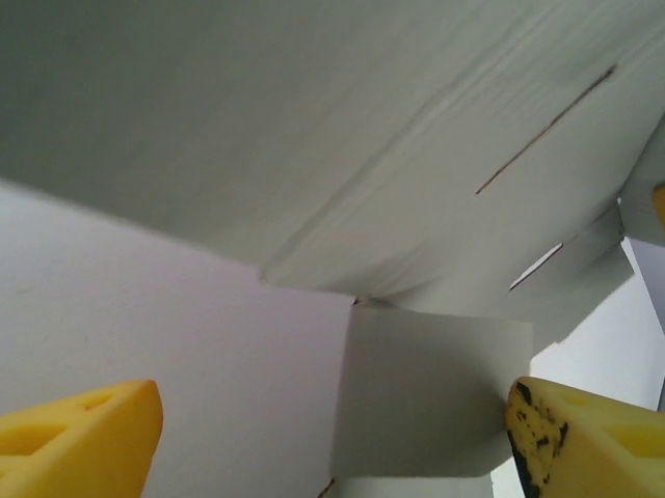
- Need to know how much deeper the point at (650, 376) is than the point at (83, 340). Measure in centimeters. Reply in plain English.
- 35.3 centimeters, approximately.
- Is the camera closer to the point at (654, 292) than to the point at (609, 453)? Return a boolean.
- false
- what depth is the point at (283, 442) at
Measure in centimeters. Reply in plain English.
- 14.7 centimeters or so.
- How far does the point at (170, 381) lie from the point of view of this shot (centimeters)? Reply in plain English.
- The point at (170, 381) sits about 12.7 centimeters away.
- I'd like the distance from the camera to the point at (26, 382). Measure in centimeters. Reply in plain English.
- It's about 10.4 centimeters away.
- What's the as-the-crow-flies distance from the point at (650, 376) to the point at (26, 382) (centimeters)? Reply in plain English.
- Close to 59.0 centimeters.
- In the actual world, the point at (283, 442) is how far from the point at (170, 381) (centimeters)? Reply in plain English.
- It's about 4.8 centimeters.
